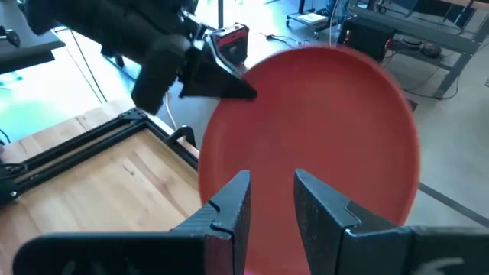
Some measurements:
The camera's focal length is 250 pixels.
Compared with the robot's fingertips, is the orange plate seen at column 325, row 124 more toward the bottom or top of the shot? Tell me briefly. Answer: The orange plate seen at column 325, row 124 is closer to the top edge than the robot's fingertips.
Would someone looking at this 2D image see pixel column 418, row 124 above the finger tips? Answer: Yes.
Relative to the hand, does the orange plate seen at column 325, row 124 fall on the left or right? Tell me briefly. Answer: Right, as far as I can tell.
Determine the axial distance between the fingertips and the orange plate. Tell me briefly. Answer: Close to 0.147 m.
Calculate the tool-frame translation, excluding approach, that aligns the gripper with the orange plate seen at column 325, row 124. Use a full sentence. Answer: The gripper should go 0.067 m to the right and 0.022 m down.
